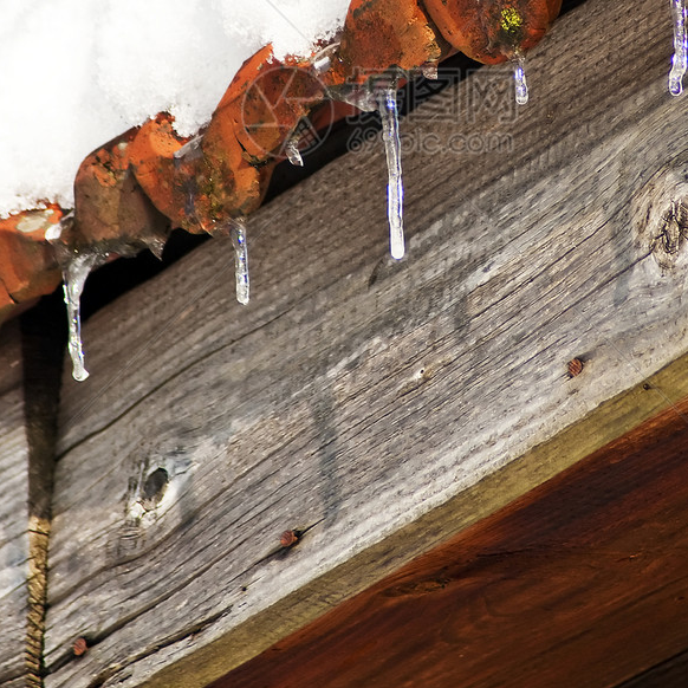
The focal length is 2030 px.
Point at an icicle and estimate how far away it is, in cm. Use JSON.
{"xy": [394, 166], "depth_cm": 111.1}
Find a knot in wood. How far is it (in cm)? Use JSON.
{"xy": [670, 219], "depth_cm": 103.0}
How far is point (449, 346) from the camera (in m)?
1.110
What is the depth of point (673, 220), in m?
1.028
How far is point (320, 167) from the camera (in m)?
1.208
